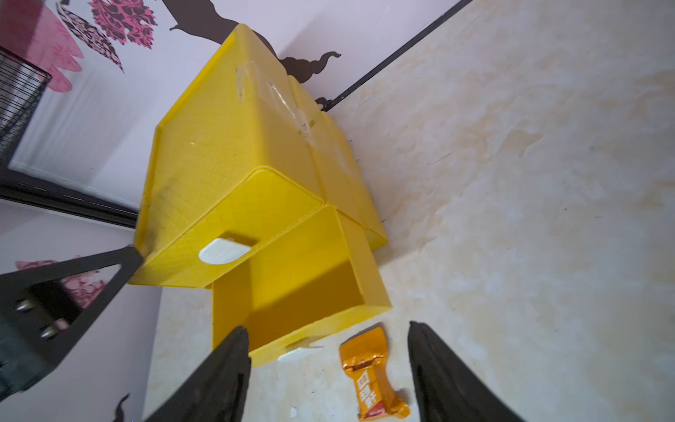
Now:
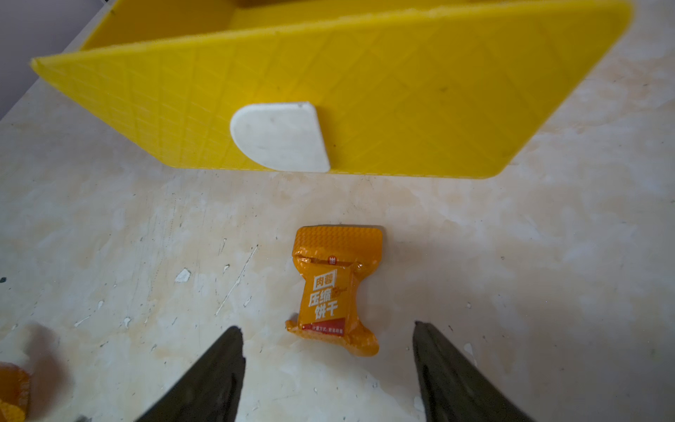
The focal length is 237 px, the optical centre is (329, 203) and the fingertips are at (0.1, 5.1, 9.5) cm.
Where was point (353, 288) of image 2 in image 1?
[381, 376]
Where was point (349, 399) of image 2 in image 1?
out of view
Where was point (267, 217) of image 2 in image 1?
[319, 348]
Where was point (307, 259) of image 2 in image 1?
[350, 368]
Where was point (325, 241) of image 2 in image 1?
[355, 350]
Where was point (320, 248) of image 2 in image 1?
[354, 357]
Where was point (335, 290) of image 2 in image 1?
[370, 384]
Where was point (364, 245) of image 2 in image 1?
[375, 343]
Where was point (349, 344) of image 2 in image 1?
[392, 414]
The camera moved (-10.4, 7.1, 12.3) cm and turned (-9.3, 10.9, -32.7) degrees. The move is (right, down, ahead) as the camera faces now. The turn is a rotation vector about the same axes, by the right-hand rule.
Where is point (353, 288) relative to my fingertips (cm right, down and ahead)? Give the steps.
In image 1: (381, 376)
Lens distortion: small, but non-square pixels can throw off triangulation
Depth ≈ 16.4 cm
Right of the camera ≈ 1.7 cm
Down from the camera ≈ 5.5 cm
From the fingertips = (right, down, depth) − fingertips = (1.7, 5.5, 16.4) − (0.1, 5.1, 9.5) = (1.6, 0.4, 6.9) cm
Would closing now pinch that exact spot? no
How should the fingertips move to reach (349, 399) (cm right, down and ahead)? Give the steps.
In image 1: out of view, so can't triangulate
Depth ≈ 15.1 cm
Right of the camera ≈ 1.3 cm
Down from the camera ≈ 11.7 cm
From the fingertips = (right, down, depth) − fingertips = (1.3, 11.7, 15.1) − (0.1, 5.1, 9.5) = (1.2, 6.6, 5.6) cm
Would closing now pinch that exact spot? no
